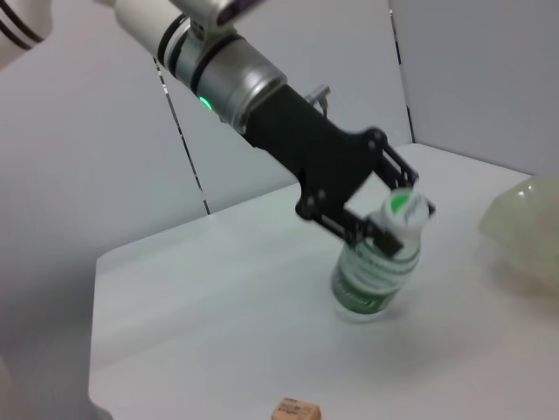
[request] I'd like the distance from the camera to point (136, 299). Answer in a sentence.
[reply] Point (136, 299) has a depth from the camera of 26.8 in.
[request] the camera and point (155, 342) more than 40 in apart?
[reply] No.
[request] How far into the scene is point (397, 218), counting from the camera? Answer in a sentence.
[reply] Point (397, 218) has a depth from the camera of 15.5 in.
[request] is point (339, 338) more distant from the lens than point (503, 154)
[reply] No.
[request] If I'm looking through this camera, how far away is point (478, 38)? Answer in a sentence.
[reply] The camera sees point (478, 38) at a depth of 28.3 in.
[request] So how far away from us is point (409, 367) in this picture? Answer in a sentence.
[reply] The distance from the camera to point (409, 367) is 17.1 in.
